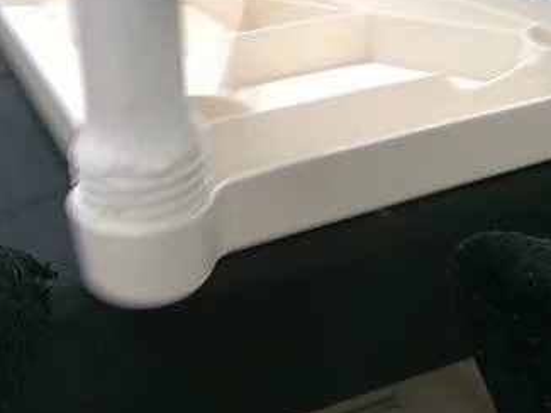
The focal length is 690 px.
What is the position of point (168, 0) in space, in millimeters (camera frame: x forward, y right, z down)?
(210, -33, -64)

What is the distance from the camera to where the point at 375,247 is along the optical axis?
327mm

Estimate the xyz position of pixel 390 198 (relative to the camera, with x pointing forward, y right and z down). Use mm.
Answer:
(326, 52, -4)

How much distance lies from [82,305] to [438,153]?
0.174 metres

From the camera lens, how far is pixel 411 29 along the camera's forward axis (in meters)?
0.504

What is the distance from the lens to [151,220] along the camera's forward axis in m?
0.236

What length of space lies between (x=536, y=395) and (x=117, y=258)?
0.584 ft

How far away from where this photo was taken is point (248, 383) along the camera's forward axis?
1.060 feet

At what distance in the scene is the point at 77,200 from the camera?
241 millimetres

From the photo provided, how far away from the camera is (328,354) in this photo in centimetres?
33.6

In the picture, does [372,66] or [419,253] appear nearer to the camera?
[419,253]

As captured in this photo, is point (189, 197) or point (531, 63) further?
point (531, 63)

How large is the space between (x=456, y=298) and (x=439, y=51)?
1.366ft

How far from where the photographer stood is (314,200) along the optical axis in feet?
0.989

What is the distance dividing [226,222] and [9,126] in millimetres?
205

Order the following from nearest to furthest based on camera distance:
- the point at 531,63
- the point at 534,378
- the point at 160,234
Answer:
the point at 534,378 → the point at 160,234 → the point at 531,63

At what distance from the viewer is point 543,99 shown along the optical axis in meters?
0.343

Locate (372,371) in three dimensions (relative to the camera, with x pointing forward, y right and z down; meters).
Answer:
(0.352, 0.047, 0.083)

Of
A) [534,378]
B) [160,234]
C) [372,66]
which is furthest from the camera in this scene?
[372,66]

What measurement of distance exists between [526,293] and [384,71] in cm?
44.5

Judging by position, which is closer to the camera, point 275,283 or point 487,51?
point 275,283

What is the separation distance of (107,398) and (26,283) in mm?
220

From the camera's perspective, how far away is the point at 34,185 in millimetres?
352
